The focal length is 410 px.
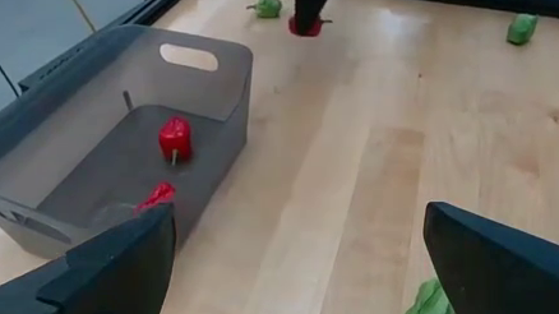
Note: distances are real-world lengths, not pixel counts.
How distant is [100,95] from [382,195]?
25.3cm

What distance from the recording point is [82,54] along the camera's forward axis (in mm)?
326

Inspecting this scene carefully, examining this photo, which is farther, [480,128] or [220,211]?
[480,128]

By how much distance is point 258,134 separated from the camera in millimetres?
377

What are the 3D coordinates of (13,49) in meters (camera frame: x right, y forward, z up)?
(-1.411, 2.123, 0.572)

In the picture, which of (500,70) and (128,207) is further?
(500,70)

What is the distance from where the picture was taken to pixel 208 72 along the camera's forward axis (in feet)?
1.17

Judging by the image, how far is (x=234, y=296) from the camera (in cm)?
26.5

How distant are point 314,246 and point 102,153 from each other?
0.656 ft

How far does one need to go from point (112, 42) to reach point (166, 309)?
22.7cm

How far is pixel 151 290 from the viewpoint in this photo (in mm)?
89

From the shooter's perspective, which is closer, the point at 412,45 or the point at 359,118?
the point at 359,118

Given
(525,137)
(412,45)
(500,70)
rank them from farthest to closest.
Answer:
(412,45)
(500,70)
(525,137)

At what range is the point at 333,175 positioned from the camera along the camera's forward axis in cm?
34.2

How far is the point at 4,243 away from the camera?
0.29m

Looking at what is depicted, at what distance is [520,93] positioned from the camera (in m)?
0.42

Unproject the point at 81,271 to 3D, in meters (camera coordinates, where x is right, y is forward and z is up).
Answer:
(-0.034, 0.068, -0.019)

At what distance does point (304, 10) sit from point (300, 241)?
0.24 metres

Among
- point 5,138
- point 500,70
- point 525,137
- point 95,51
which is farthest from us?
point 500,70

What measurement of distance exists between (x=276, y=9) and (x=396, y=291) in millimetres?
392

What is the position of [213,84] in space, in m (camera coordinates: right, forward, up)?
(-0.058, 0.362, 0.063)

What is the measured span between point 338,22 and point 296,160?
0.25 m

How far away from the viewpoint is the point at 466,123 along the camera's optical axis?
39.0cm
